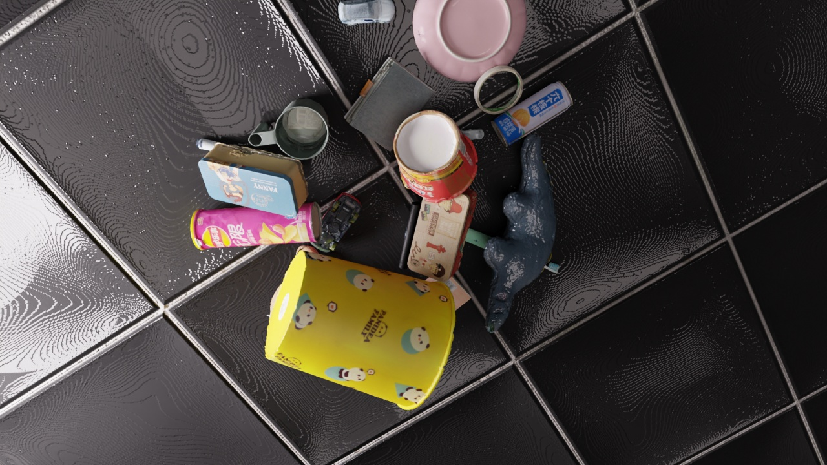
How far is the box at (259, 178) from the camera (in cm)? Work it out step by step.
Endpoints: (198, 165), (307, 192)
Real size ≈ 18.5 cm
Size in the image = √((307 − 198)² + (192 − 165)²) = 112 px
Focal length ≈ 590 px
Depth = focal length × real size / size in the image = 590 × 18.5 / 112 = 97.5 cm
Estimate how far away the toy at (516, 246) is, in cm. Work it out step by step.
Endpoints: (546, 165), (487, 330)
Real size ≈ 31.6 cm
Size in the image = √((546 − 487)² + (330 − 165)²) = 175 px
Depth = focal length × real size / size in the image = 590 × 31.6 / 175 = 106.5 cm
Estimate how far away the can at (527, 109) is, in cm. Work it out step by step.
Endpoints: (497, 134), (568, 90)
Real size ≈ 14.5 cm
Size in the image = √((568 − 497)² + (134 − 90)²) = 84 px
Depth = focal length × real size / size in the image = 590 × 14.5 / 84 = 101.8 cm
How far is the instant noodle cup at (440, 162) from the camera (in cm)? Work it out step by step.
Endpoints: (435, 110), (435, 202)
Real size ≈ 15.2 cm
Size in the image = 202 − 110 = 92 px
Depth = focal length × real size / size in the image = 590 × 15.2 / 92 = 97.5 cm
